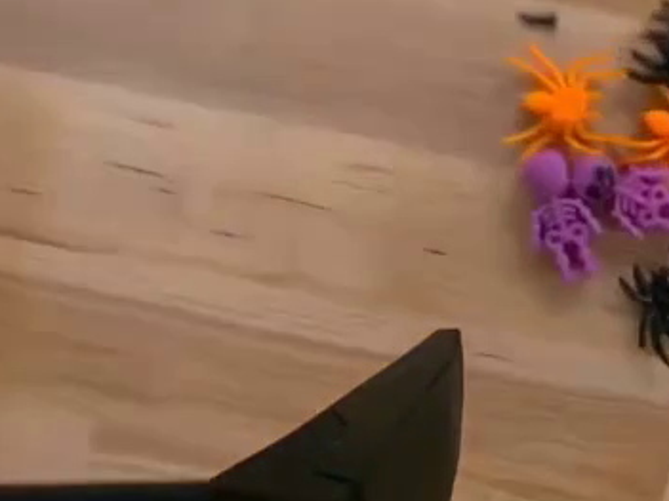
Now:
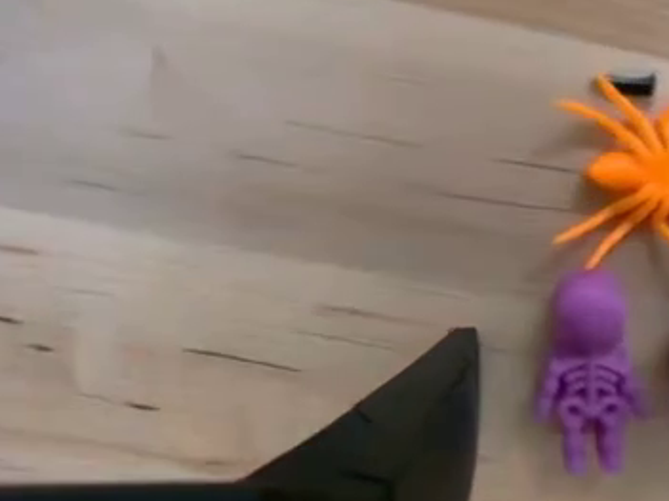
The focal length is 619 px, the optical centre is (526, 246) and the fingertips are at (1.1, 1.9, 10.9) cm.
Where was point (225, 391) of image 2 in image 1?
[286, 225]
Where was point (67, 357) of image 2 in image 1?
[181, 198]
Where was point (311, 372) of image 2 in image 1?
[342, 212]
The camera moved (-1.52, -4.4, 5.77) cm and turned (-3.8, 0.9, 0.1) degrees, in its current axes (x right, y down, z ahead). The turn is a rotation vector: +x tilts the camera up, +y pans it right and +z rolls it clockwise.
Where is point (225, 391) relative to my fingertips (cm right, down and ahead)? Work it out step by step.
Same point in image 1: (286, 225)
Lens distortion: small
Corrected for the turn = (286, 225) rotated by (3.8, -0.9, -0.1) degrees = (274, 184)
Disparity in y = 184 - 391 = -207 px
Pixels from centre = 184 - 246 = -62 px
Depth = (focal length * move down - pixels from centre * move ahead) / disparity = (619 * (-4.4) - (-62) * 5.77) / (-207) = (-2723.6 - (-357.74)) / (-207) = -2365.86 / (-207) = 11.4 cm
Right of the camera = (x - centre x) * depth / focal length = (225 - 526) * 11.4 / 619 = -5.5 cm
Down from the camera = (y - centre y) * depth / focal length = (391 - 246) * 11.4 / 619 = 2.7 cm
Offset = (right, down, depth) - fingertips = (-5.5, 2.7, 11.4) - (1.1, 1.9, 10.9) = (-6.6, 0.8, 0.5) cm
Between the fingers? no
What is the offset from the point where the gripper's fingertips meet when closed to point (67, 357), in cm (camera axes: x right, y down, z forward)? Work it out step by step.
Same point in image 1: (181, 198)
Lens distortion: small
Corrected for the turn = (181, 198) rotated by (3.8, -0.9, -0.1) degrees = (165, 156)
Disparity in y = 156 - 357 = -201 px
Pixels from centre = 156 - 246 = -90 px
Depth = (focal length * move down - pixels from centre * move ahead) / disparity = (619 * (-4.4) - (-90) * 5.77) / (-201) = (-2723.6 - (-519.3)) / (-201) = -2204.3 / (-201) = 11.0 cm
Right of the camera = (x - centre x) * depth / focal length = (67 - 526) * 11.0 / 619 = -8.2 cm
Down from the camera = (y - centre y) * depth / focal length = (357 - 246) * 11.0 / 619 = 2.0 cm
Offset = (right, down, depth) - fingertips = (-8.2, 2.0, 11.0) - (1.1, 1.9, 10.9) = (-9.3, 0.1, 0.1) cm
Between the fingers? no
